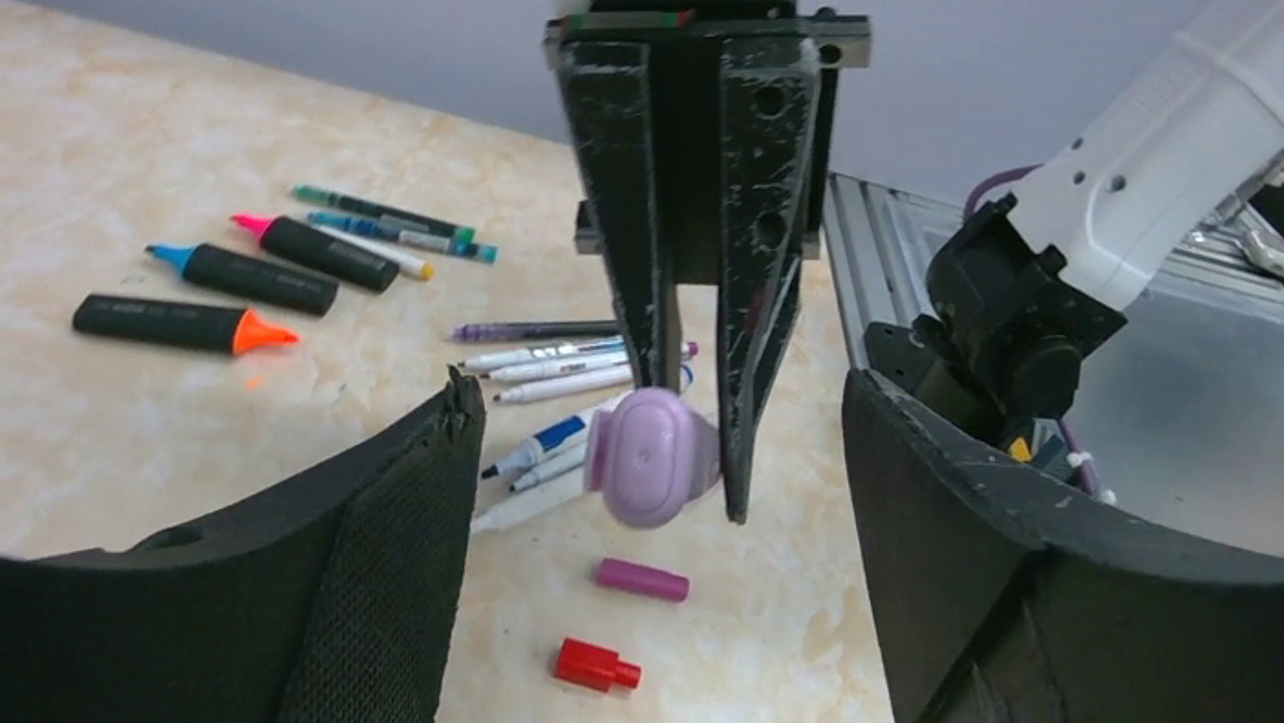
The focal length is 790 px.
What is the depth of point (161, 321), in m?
0.38
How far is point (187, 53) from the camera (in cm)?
59.6
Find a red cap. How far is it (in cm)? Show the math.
Location: (593, 667)
Edges: (558, 656), (640, 682)
Size in pixels = sqrt((640 - 558)**2 + (682 - 656)**2) = 86 px
True size ~ 3.5 cm
Distance from the camera = focal length * true size / size in pixels = 790 * 3.5 / 86 = 32.2 cm
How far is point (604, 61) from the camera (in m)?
0.18
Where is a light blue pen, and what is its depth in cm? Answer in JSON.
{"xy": [560, 434], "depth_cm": 39.6}
